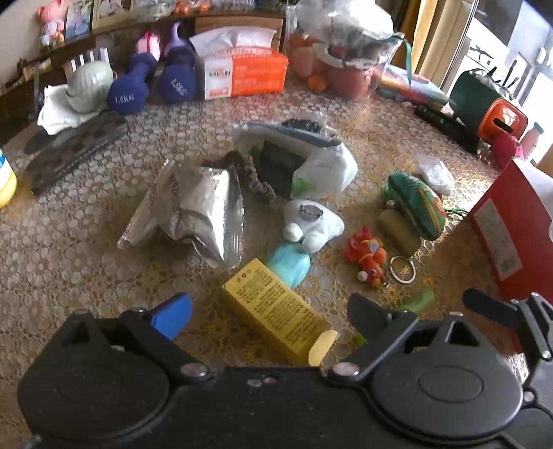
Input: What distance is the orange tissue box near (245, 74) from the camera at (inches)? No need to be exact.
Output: 13 in
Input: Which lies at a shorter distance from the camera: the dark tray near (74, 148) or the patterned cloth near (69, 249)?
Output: the patterned cloth
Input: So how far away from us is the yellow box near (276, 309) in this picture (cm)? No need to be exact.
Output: 15 cm
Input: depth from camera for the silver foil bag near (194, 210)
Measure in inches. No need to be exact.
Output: 7 in
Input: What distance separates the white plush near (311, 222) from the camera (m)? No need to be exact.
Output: 0.20 m
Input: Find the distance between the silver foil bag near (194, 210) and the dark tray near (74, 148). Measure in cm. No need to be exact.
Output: 21 cm
